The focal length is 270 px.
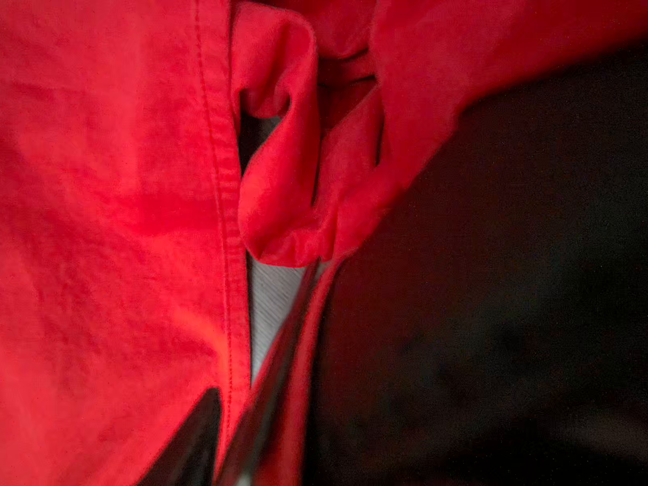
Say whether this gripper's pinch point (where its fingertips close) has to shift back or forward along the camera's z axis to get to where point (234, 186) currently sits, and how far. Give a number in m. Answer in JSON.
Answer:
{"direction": "forward", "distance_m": 0.019}

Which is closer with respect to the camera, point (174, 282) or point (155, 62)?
point (155, 62)

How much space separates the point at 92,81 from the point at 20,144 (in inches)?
1.49

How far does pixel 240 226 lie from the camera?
106 mm

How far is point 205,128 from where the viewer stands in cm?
10.4

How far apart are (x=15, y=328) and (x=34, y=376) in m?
0.020

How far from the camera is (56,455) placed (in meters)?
0.104

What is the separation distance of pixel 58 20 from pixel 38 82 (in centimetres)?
2.3

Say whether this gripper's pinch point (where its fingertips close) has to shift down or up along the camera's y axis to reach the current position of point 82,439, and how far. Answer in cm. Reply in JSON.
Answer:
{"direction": "down", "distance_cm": 3.0}

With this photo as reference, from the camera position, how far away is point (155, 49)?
0.096 m

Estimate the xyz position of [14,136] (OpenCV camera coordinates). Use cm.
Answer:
(-12.3, -4.0, 9.3)

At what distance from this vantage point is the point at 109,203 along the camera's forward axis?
105mm

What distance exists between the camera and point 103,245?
0.353 feet

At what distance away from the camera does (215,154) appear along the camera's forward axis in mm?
107

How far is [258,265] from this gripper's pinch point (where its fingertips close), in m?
0.061

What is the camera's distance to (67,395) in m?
0.104

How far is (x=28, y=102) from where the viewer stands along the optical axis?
9.4cm

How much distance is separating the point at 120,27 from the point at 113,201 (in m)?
0.062

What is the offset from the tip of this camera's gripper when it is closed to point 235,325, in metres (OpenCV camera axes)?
(-0.033, -0.014, 0.035)

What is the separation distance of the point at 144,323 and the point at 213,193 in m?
0.064

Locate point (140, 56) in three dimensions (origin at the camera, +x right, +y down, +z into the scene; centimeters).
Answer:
(-7.0, -6.7, 9.6)

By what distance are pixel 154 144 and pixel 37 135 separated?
0.047 metres

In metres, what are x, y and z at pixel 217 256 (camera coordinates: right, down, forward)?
(-0.051, 0.006, 0.122)
